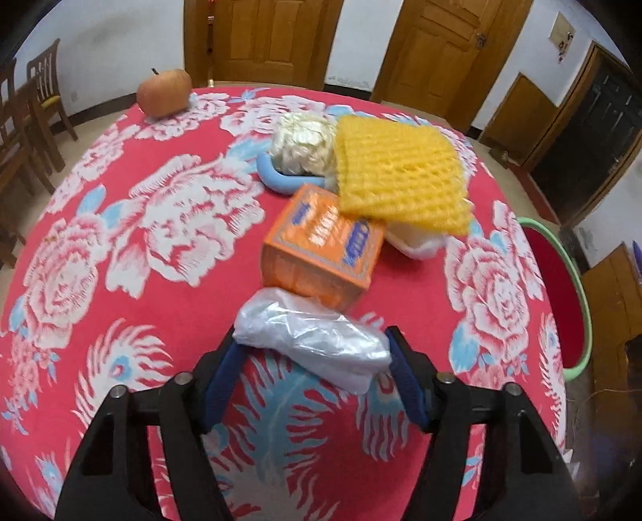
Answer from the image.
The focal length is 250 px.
### Answer this for the image: the spot at pixel <511, 137> closer to the camera than the spot at pixel <206, 72>?
No.

### Say which is more distant from the camera: the spot at pixel <271, 211> or the spot at pixel <184, 257>.
The spot at pixel <271, 211>.

### Tell me the distance from the viewpoint to the spot at pixel <497, 126>.
5 ft.

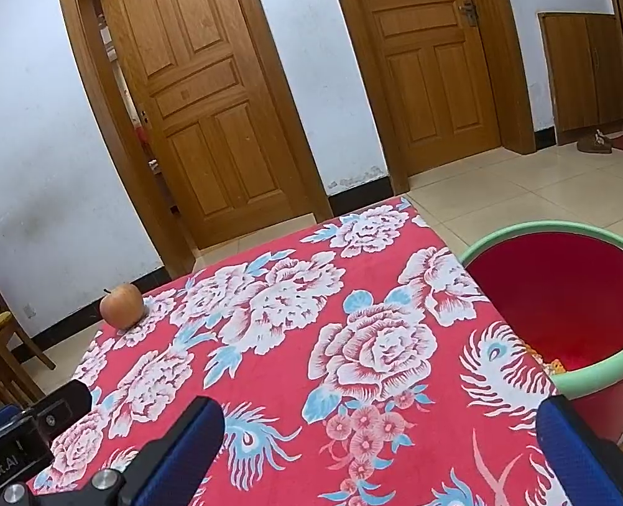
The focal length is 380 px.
### Answer this for the image: the spot at pixel <247, 444> closer to the camera than the spot at pixel <478, 69>?
Yes.

### Say which is more distant from the camera: the spot at pixel <546, 5> or the spot at pixel <226, 329>.
The spot at pixel <546, 5>.

### Tell me the distance from the viewpoint to the spot at pixel <94, 186>.
6 ft.

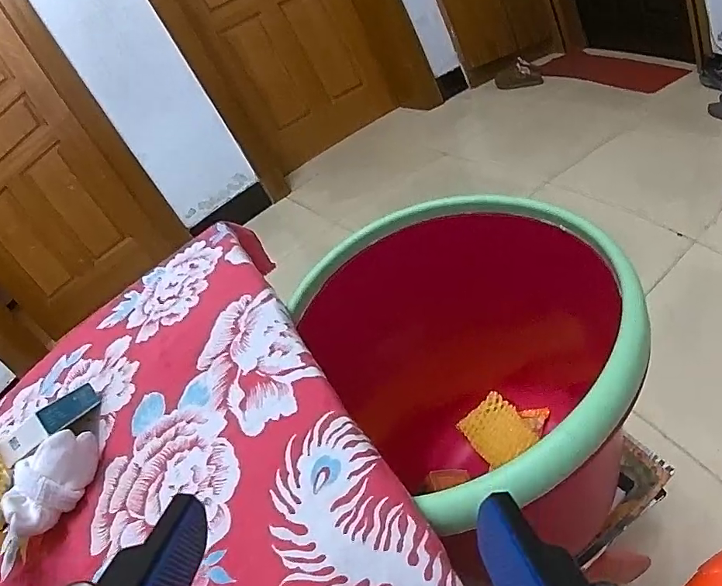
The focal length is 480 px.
### Answer this for the image: the spot at pixel <392, 342> closer to the camera than the spot at pixel <69, 439>?
No.

### Say which is more distant from the camera: the spot at pixel <524, 332> or the spot at pixel <118, 539>.
The spot at pixel <524, 332>.

### Tell me the distance from the viewpoint to the spot at pixel <199, 216>.
6 ft.

